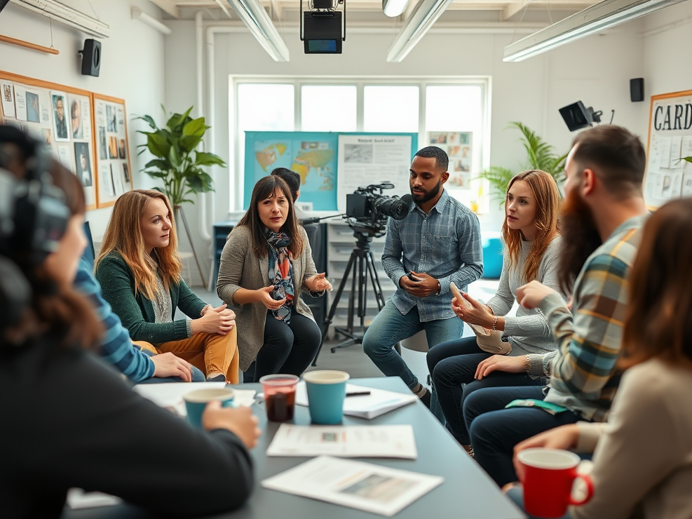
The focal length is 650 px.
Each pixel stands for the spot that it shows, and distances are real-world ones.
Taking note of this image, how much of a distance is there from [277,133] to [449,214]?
406cm

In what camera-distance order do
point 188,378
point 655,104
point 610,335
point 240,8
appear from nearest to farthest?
1. point 610,335
2. point 188,378
3. point 240,8
4. point 655,104

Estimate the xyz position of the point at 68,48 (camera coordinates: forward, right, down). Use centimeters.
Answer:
(489, -208, -158)

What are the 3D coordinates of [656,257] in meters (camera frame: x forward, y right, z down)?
(1.06, 0.51, 0.00)

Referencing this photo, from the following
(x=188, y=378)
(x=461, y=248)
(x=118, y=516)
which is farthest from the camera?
(x=461, y=248)

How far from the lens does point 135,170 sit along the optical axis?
6.37 m

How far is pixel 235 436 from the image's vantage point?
109 centimetres

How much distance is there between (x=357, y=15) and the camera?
720 centimetres

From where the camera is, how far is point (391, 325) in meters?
3.24

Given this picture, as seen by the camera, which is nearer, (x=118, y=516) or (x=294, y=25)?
(x=118, y=516)

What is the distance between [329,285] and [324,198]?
389cm

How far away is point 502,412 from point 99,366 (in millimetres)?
1275

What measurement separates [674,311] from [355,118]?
6698 mm

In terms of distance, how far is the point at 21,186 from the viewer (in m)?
0.77

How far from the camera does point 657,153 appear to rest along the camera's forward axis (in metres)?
6.71

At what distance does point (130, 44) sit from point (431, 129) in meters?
3.37

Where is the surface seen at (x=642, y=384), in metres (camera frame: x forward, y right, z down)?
(1.03, 0.47, 0.20)

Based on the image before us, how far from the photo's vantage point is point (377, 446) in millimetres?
1253

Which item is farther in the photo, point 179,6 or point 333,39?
point 179,6

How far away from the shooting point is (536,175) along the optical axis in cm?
263

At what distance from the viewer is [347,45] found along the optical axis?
23.5 feet

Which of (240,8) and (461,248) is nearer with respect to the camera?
(461,248)

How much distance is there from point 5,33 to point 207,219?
11.6 feet
